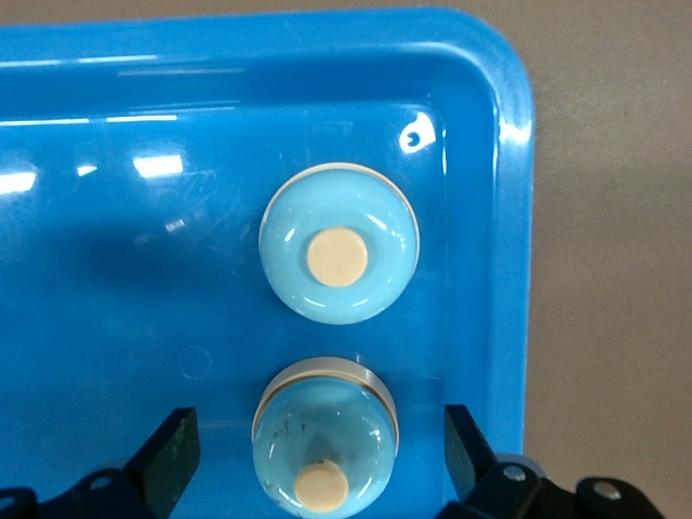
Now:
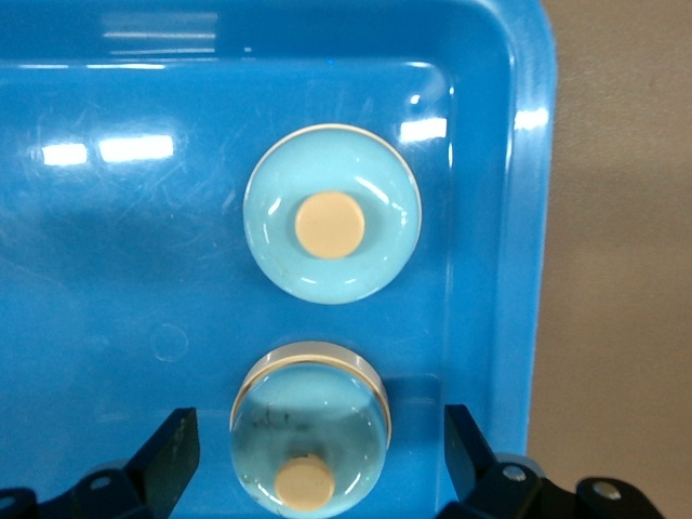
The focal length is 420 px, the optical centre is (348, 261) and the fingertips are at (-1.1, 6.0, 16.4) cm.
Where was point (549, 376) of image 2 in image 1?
[543, 383]
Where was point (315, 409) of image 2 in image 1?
[329, 419]
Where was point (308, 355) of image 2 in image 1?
[321, 370]
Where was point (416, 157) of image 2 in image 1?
[412, 182]
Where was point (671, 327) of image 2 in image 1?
[660, 328]
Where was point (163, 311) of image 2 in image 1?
[188, 333]
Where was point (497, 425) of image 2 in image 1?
[495, 428]
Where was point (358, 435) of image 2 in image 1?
[368, 442]
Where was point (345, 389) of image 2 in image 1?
[355, 401]
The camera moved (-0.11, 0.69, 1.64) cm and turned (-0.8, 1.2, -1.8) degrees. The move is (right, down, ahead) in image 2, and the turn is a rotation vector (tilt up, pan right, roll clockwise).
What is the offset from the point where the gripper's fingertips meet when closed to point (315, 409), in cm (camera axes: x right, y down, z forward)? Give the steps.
Same point in image 1: (329, 419)
Lens distortion: small
Corrected for the turn = (329, 419) rotated by (0.8, -1.2, 1.8) degrees = (315, 412)
Shift in y = 412 - 409 = 3 px, too small to triangulate
Depth ≈ 14.3 cm
Right of the camera = (x - centre x) * depth / focal length = (315 - 348) * 14.3 / 420 = -1.1 cm
Down from the camera = (y - centre y) * depth / focal length = (409 - 261) * 14.3 / 420 = 5.0 cm
Offset = (right, down, depth) - fingertips = (-1.1, 5.0, 14.3) - (-1.1, 6.0, 16.4) = (0.0, -1.0, -2.1) cm
If I closed now, would that point be between the fingertips? maybe
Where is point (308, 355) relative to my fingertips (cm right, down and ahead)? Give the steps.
Same point in image 1: (321, 370)
Lens distortion: small
Corrected for the turn = (321, 370) rotated by (0.8, -1.2, 1.8) degrees = (309, 363)
Shift in y = 363 - 355 = 8 px, too small to triangulate
Depth ≈ 16.2 cm
Right of the camera = (x - centre x) * depth / focal length = (308 - 348) * 16.2 / 420 = -1.5 cm
Down from the camera = (y - centre y) * depth / focal length = (355 - 261) * 16.2 / 420 = 3.6 cm
Offset = (right, down, depth) - fingertips = (-1.5, 3.6, 16.2) - (-1.1, 6.0, 16.4) = (-0.4, -2.4, -0.2) cm
If I closed now, would that point be between the fingertips? no
